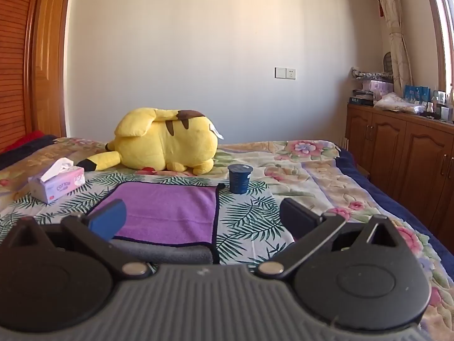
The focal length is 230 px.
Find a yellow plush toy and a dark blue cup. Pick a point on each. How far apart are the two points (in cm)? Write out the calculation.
Yellow plush toy: pixel (174, 140), depth ≈ 81.1 cm
Dark blue cup: pixel (240, 173), depth ≈ 59.3 cm
Gap in the image plane ≈ 21.8 cm
Depth gap = 81.1 - 59.3 = 21.8 cm
Total distance = √(gap in the image plane² + depth gap²) = √(21.8² + 21.8²) = 30.8 cm
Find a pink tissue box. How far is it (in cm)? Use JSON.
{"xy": [48, 191], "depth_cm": 48.0}
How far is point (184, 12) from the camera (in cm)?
162.6
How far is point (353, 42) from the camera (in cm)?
154.0
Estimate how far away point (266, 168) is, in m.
0.837
